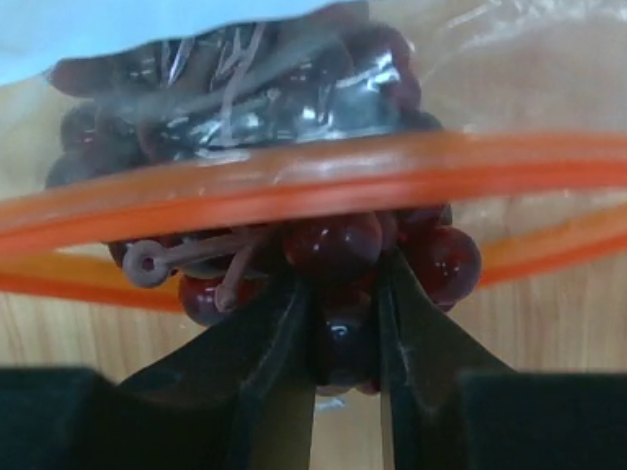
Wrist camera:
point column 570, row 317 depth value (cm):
23.4
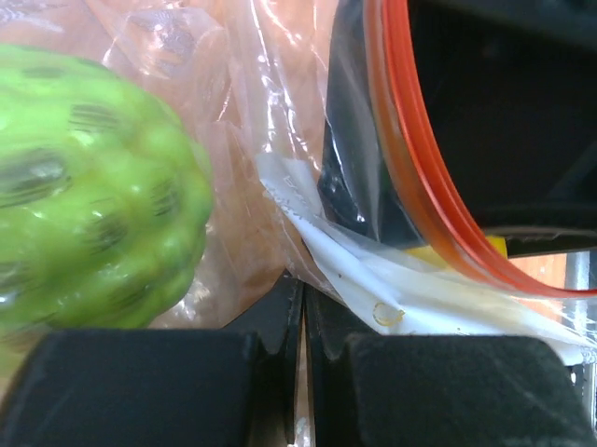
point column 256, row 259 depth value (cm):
14.4
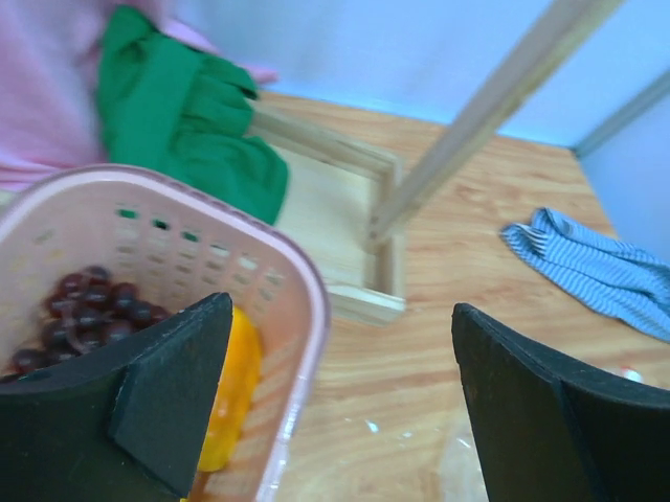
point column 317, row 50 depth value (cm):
59.2
